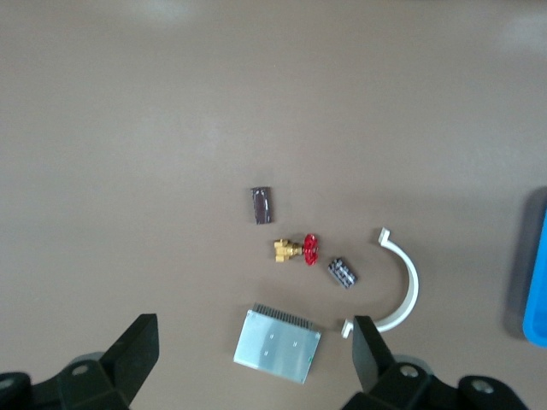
Measure the width of the grey metal box at [278, 343] from the image. Report lengths in cm. Round it.
Looks like 13 cm.
What's the z-distance of the grey metal box at [278, 343] from the camera? Report lengths in cm. Round it.
The depth is 57 cm.
